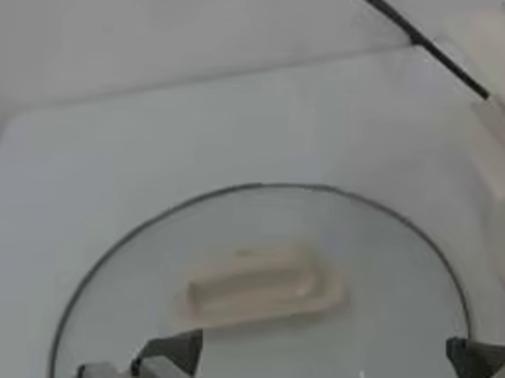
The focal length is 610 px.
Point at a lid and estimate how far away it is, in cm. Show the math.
Pixel: (301, 253)
Edge pixels: (74, 300), (461, 288)
Size in pixels = sqrt((461 - 74)^2 + (300 - 288)^2) = 387 px
Actual size ≈ 27.8 cm
Depth = focal length * actual size / size in pixels = 610 * 27.8 / 387 = 43.8 cm
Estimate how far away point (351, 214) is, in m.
0.486
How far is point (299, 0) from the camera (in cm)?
61.9
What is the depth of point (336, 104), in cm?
60.1
